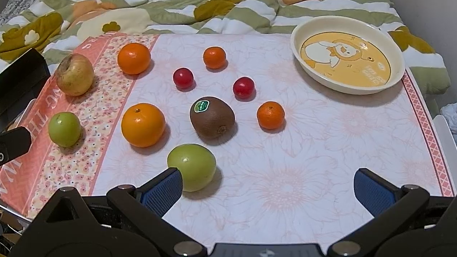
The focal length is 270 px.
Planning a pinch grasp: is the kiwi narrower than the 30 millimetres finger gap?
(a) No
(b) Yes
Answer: a
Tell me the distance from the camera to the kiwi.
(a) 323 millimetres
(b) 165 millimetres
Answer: a
